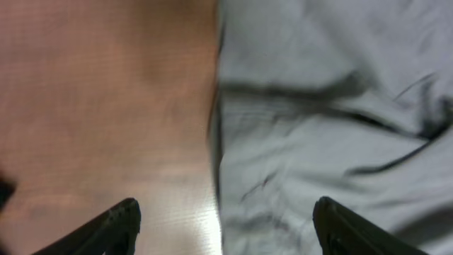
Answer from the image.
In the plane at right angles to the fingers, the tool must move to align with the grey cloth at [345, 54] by 13.1 cm to the right and 3.4 cm up.
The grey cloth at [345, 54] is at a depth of 25.6 cm.
